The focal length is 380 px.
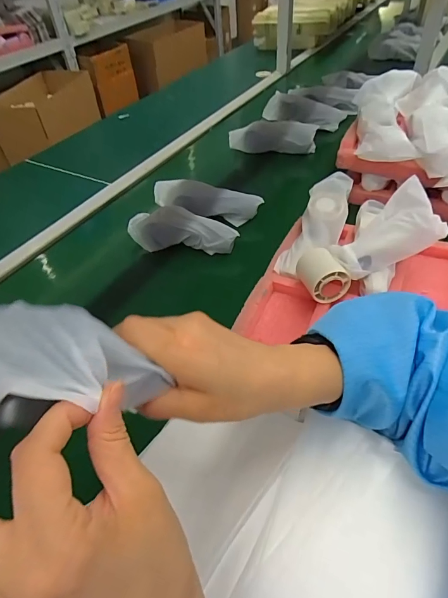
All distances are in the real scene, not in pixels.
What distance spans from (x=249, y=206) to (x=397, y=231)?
0.274m

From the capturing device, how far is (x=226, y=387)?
247 mm

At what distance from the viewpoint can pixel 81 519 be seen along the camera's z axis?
0.152m

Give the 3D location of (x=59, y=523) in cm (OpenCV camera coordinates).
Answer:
(-6.4, 8.7, 14.6)

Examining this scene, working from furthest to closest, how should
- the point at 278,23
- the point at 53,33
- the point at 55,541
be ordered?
1. the point at 53,33
2. the point at 278,23
3. the point at 55,541

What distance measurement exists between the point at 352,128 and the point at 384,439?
1.830 feet

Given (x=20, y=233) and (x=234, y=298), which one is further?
(x=20, y=233)

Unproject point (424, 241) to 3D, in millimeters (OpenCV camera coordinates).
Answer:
(251, -72, 470)

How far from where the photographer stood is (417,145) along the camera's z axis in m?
0.597

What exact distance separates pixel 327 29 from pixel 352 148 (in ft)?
3.236

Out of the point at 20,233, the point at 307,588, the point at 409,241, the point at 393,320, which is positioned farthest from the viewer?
the point at 20,233

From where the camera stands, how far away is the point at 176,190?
2.203 feet

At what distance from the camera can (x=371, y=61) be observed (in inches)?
48.80

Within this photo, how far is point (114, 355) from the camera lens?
222 millimetres

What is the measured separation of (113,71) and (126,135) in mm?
1451

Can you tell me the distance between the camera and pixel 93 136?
3.306 ft

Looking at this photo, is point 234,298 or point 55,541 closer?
point 55,541

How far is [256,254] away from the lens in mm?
673

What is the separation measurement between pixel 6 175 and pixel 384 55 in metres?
1.202

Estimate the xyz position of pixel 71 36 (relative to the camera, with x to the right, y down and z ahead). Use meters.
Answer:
(-0.819, -1.405, 2.015)

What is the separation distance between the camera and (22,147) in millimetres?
1838

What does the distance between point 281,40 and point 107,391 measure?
4.683 ft

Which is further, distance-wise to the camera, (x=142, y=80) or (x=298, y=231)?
(x=142, y=80)
